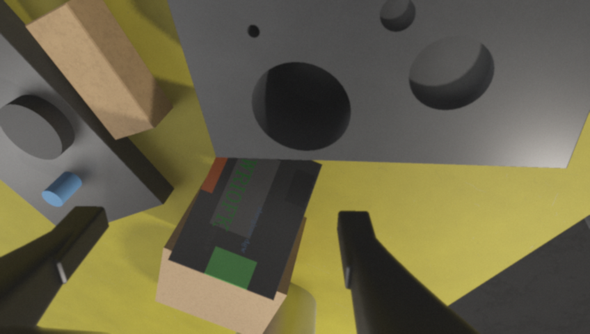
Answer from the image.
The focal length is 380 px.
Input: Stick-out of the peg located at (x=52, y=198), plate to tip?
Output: 2.3 cm.
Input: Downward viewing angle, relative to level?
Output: 49 degrees.
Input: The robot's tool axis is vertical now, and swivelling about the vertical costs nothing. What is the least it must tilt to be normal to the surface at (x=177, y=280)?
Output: 0 degrees.
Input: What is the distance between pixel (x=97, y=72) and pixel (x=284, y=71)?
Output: 11.3 cm.
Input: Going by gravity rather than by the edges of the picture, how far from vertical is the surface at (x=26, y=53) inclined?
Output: 1 degree.
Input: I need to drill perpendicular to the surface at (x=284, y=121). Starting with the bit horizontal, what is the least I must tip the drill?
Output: 0 degrees.
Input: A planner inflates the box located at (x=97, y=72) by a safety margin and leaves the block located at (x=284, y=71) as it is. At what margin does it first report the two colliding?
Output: 5.8 cm.
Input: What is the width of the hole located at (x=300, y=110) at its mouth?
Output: 4.6 cm.
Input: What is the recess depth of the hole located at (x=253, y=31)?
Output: 0.7 cm.
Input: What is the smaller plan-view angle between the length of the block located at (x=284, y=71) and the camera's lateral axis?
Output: 7 degrees.
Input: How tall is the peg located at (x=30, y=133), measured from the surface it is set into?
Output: 1.4 cm.
